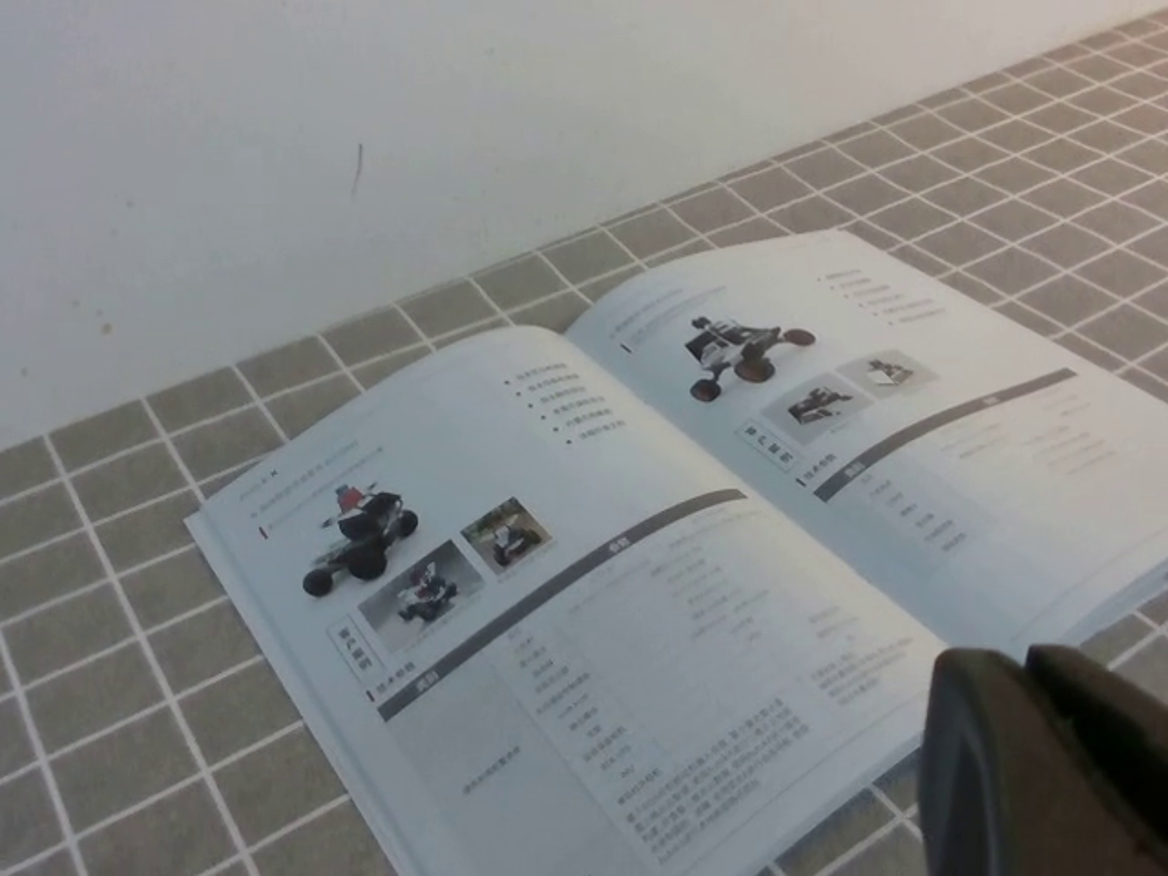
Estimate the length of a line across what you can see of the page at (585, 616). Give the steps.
Real span ≈ 21.0 cm
Opposite edges: (342, 776), (762, 502)
Span in pixels = sqrt((762 - 342)^2 + (776 - 502)^2) = 501 px
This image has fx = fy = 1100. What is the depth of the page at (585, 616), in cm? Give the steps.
Distance from the camera = focal length * real span / span in pixels = 1100 * 21.0 / 501 = 46.1 cm
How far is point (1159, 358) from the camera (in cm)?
62.1
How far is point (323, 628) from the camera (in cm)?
45.8
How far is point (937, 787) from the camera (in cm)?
10.8
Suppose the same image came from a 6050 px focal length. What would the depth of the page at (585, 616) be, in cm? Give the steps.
Distance from the camera = focal length * real span / span in pixels = 6050 * 21.0 / 501 = 253.6 cm
